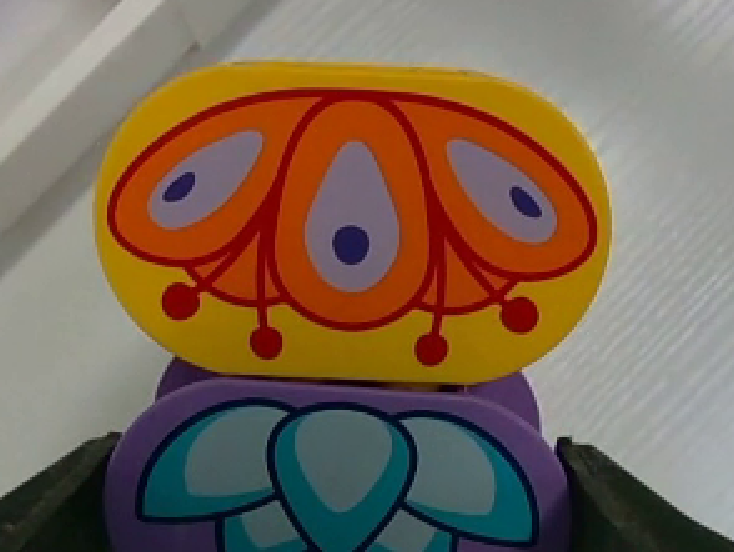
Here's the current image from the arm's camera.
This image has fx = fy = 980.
1. Given point (468, 340) and point (440, 13), return the one closer to the camera. Tell me briefly.
I'd say point (468, 340).
2. Report the point-to-point distance between point (528, 318) and point (468, 340). (in mm) No need to be exact. Tell me briefly.
approx 8 millimetres
3. Roughly how far is point (113, 408) from point (173, 118) in the actual scene? (in mm) No need to be exact. Tell me briefly.
Somewhere around 170 millimetres.
4. Who's farther from the camera here, point (528, 318) or point (113, 408)? Tell me briefly.
Point (113, 408) is farther.
